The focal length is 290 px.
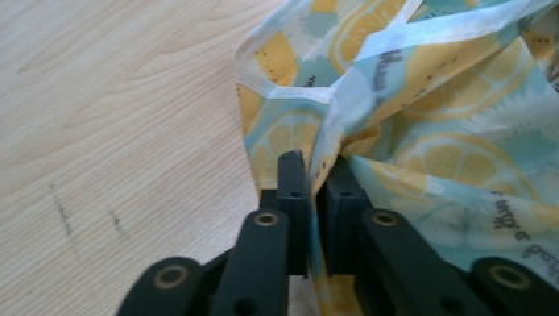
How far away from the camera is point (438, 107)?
0.101 m

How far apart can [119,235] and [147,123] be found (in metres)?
0.054

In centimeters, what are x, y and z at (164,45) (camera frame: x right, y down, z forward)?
(-6.3, -6.2, 15.5)

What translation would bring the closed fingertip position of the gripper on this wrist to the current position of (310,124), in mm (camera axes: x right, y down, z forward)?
(2, -20, -9)

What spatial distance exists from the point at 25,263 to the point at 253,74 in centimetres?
13.1

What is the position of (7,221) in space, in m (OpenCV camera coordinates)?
(-0.129, 0.030, 0.134)

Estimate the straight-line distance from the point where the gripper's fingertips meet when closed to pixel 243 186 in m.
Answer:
0.026

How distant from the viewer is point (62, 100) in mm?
154

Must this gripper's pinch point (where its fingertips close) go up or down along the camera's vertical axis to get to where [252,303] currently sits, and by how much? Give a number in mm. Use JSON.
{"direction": "down", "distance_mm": 17}

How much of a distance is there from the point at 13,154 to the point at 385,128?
18.1cm

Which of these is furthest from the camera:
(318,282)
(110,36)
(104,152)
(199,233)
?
(110,36)

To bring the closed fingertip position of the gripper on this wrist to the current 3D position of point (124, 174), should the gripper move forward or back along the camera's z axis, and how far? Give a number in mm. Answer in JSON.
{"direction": "forward", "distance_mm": 19}

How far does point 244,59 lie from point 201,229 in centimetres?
7.8

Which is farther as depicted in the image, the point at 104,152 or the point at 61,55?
the point at 61,55

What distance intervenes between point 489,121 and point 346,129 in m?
0.051

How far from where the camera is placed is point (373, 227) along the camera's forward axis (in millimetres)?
67

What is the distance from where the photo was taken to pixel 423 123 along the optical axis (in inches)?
4.00

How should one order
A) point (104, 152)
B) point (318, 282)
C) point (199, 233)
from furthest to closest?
point (104, 152) → point (199, 233) → point (318, 282)

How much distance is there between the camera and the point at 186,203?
123 millimetres

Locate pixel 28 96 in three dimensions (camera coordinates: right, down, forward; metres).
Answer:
(-0.140, -0.034, 0.159)

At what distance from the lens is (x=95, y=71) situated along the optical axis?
6.19 inches

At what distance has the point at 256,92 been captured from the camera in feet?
0.395

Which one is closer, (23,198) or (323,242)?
(323,242)

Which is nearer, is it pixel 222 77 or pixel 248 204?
pixel 248 204

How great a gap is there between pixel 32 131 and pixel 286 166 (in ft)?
0.482

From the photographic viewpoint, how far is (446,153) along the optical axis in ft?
0.320

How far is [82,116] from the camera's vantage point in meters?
0.148
